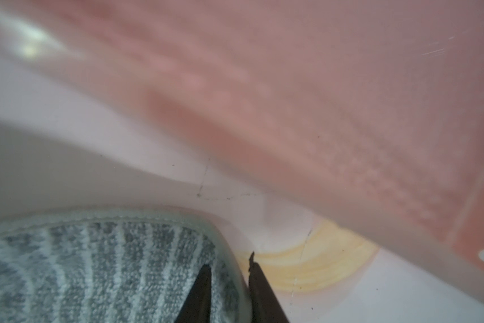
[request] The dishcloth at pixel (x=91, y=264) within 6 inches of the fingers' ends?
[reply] Yes
